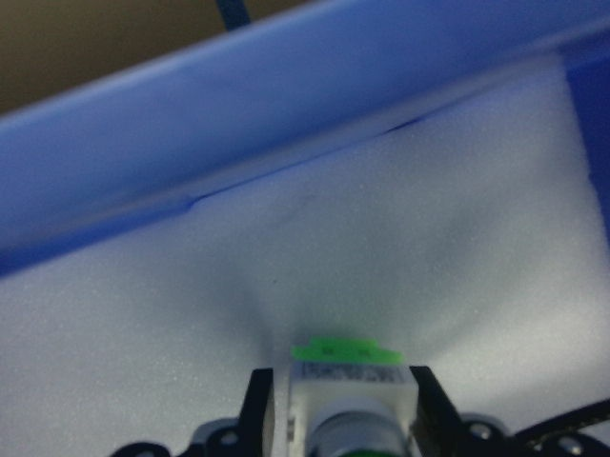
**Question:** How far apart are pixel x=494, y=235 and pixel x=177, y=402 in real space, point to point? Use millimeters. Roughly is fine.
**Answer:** 154 mm.

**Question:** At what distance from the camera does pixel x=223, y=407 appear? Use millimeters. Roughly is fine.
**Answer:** 192 mm.

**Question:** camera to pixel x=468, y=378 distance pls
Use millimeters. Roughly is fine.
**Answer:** 196 mm.

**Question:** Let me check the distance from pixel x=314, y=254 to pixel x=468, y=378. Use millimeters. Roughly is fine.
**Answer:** 89 mm.

